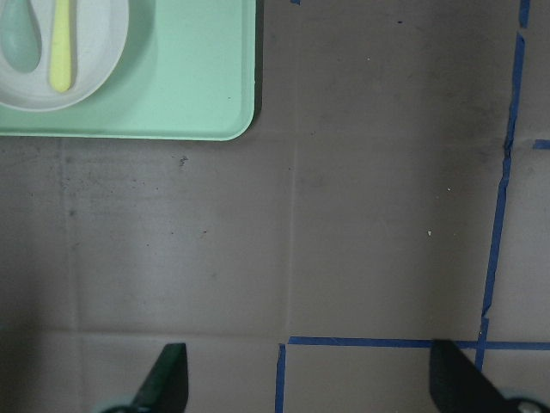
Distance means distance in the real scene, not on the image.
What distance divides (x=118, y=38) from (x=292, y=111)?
193 mm

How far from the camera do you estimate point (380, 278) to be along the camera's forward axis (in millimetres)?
457

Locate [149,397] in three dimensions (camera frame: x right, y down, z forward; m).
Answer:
(-0.035, 0.053, 0.111)

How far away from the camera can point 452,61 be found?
413mm

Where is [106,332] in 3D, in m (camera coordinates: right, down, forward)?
(-0.199, 0.146, 0.468)

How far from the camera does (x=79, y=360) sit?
47.4cm

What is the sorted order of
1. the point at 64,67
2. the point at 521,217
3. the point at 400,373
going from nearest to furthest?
the point at 64,67 < the point at 521,217 < the point at 400,373

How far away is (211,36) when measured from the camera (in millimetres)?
408

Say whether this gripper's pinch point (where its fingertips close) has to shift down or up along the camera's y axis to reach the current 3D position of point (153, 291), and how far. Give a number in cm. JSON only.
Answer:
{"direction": "down", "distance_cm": 3.8}

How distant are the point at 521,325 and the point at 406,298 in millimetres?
141

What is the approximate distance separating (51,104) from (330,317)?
0.384 metres

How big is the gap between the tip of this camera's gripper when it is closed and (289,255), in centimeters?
29.1

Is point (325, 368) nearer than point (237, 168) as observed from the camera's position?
No

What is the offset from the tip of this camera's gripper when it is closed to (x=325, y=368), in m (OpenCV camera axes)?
(0.047, 0.135, 0.317)

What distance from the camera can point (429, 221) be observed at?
17.51 inches

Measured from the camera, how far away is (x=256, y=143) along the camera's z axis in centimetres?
42.8

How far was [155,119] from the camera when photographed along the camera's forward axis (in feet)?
1.386

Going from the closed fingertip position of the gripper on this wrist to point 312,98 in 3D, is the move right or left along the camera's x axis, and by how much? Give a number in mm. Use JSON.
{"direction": "right", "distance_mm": 26}

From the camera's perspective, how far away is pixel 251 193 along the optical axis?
438 mm

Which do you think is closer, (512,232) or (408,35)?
(408,35)

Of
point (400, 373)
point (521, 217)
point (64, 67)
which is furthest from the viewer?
point (400, 373)

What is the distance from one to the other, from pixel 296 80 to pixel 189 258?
0.228 m

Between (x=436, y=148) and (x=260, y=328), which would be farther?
(x=260, y=328)

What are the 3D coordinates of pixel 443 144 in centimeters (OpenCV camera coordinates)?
(18.0, -6.9, 42.9)

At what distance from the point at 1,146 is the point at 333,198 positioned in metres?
0.363

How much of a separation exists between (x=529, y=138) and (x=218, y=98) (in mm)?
336

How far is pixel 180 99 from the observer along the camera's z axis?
0.419 m
